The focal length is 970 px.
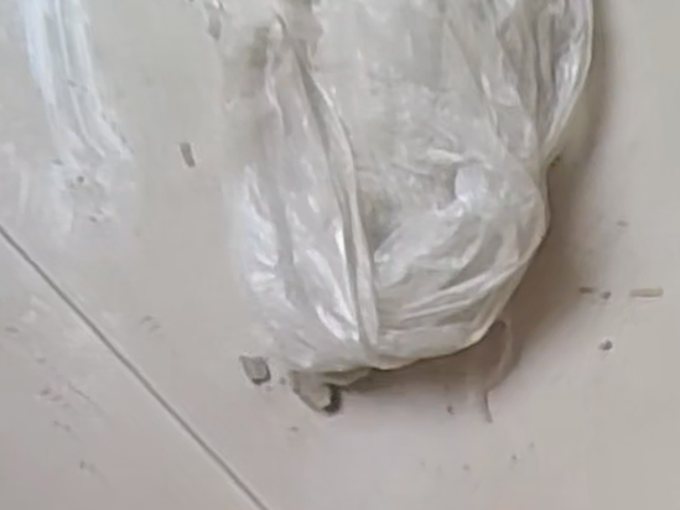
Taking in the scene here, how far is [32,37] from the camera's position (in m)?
0.63

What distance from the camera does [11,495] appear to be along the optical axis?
0.64 m

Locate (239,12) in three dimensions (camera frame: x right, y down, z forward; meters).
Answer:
(-0.057, -0.144, 0.595)

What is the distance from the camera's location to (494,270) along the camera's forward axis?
521 mm

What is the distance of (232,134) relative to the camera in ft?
1.92

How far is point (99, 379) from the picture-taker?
0.63m

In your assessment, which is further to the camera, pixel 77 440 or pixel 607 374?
pixel 77 440

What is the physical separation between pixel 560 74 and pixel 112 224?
291 millimetres

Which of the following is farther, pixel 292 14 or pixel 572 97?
pixel 292 14

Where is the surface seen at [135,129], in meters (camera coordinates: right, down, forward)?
(-0.122, -0.077, 0.620)

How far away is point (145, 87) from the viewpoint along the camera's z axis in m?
0.61

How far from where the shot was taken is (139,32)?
61.1 cm

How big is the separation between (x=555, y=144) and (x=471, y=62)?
0.07 meters

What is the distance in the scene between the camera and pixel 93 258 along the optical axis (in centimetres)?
62.9

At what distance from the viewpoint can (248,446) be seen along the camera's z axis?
1.975 feet

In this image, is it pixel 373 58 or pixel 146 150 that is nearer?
pixel 373 58

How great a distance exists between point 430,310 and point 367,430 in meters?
0.10

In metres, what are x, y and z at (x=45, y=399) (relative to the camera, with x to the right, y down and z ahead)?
(-0.181, 0.091, 0.639)

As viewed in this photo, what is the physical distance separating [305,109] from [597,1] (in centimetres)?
17.8

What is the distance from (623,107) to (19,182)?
1.223 feet

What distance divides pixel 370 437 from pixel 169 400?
0.427 feet
